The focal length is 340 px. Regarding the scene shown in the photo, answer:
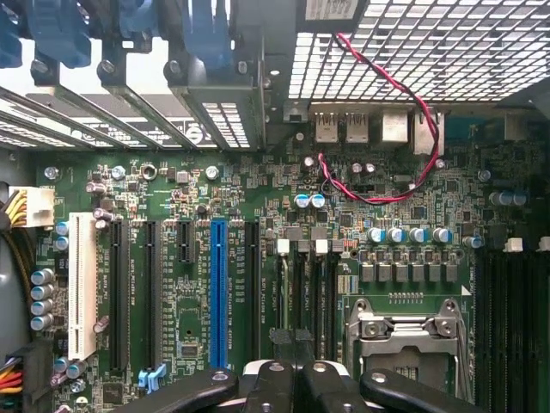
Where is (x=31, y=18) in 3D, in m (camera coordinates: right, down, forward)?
(-0.063, -0.050, 0.087)

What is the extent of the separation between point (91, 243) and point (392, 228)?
18.4 centimetres

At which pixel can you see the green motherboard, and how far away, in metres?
(171, 189), 0.211 metres

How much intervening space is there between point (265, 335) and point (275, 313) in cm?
1.5

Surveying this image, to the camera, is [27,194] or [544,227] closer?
[27,194]

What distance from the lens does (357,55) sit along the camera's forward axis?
0.10 meters

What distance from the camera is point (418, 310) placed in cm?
21.1

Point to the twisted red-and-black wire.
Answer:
(424, 107)

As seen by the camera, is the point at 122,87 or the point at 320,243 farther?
the point at 320,243

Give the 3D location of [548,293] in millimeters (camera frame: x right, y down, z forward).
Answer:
(173, 53, 211)

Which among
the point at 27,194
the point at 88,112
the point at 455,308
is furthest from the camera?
the point at 455,308

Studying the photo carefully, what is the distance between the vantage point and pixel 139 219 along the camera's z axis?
0.690ft

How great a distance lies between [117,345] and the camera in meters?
0.20

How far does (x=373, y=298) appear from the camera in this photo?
21.1 cm

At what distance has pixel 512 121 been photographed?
0.19 m

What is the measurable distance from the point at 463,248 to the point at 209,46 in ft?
0.64

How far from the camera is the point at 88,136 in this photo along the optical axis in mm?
184

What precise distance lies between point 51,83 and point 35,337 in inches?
7.02

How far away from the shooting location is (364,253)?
8.30 inches
